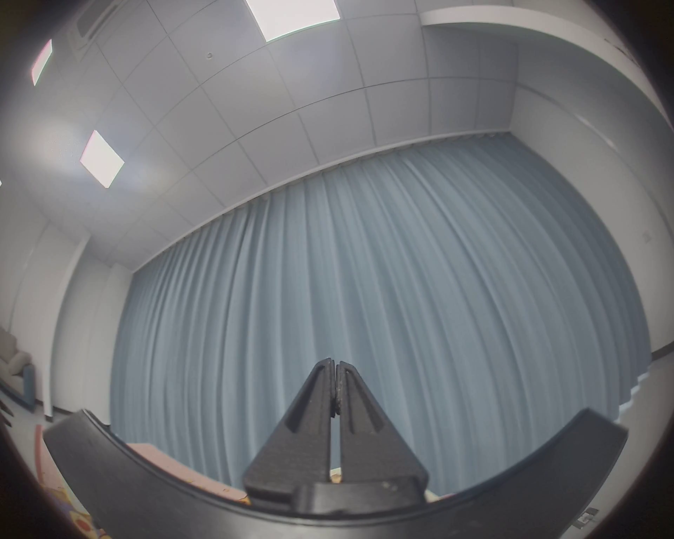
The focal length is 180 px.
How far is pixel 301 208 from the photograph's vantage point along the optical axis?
4.599ft

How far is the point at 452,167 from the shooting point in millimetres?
1245

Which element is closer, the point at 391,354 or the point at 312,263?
the point at 391,354

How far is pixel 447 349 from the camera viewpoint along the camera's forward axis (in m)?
0.63

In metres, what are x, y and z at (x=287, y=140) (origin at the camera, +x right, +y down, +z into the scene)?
(-0.450, -1.163, 1.409)

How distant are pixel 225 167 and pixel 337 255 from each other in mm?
1485

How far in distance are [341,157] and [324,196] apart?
59.7 centimetres

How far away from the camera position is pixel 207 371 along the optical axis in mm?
919

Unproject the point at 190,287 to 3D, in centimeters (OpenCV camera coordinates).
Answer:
(-132.2, 16.6, 136.0)

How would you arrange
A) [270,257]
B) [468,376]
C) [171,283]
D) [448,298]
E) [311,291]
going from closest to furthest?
[468,376], [448,298], [311,291], [270,257], [171,283]

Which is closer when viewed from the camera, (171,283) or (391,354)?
(391,354)

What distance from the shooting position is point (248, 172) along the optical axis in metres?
1.57

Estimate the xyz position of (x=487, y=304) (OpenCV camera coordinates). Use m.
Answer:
(0.654, 0.152, 0.652)

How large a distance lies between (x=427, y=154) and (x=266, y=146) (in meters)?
1.48

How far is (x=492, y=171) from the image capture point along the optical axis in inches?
44.13

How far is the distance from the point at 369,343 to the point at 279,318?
0.49 metres

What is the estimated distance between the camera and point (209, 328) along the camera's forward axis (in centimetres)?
109.3

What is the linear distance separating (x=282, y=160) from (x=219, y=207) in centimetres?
94.4

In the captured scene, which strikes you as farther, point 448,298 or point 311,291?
point 311,291

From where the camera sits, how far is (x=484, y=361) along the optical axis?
0.55 meters

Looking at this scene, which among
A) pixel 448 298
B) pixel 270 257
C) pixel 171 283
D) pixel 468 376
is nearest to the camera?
pixel 468 376

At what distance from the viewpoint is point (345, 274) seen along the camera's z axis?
3.184 feet

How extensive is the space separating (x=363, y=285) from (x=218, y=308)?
41.15 inches
